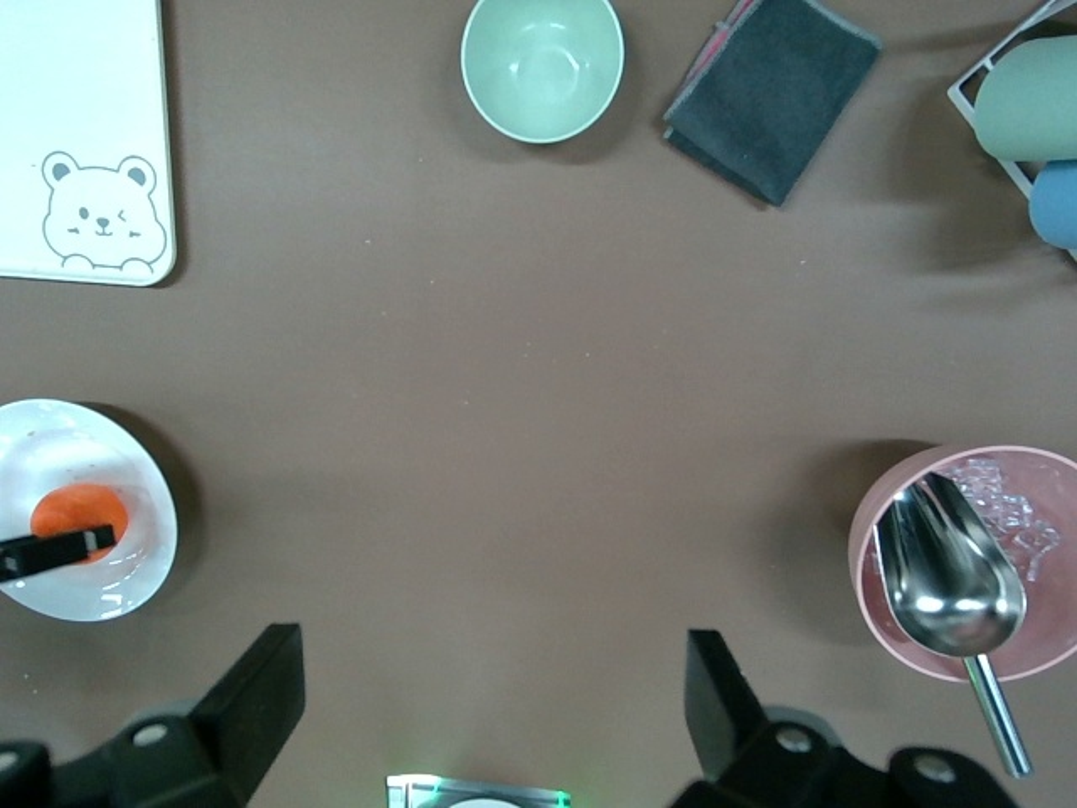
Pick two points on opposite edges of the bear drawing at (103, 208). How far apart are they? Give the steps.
True size ≈ 8.6 cm
Opposite edges: (102, 267), (105, 169)
Size in the image = sqrt((105 - 102)^2 + (267 - 169)^2) = 98 px
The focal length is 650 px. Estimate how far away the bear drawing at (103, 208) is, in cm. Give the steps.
Depth = focal length * true size / size in the image = 650 * 8.6 / 98 = 57.0 cm
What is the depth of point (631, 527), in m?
0.61
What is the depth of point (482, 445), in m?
0.60
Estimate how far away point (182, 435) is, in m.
0.62
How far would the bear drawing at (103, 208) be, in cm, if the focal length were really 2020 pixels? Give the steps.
Depth = focal length * true size / size in the image = 2020 * 8.6 / 98 = 177.3 cm
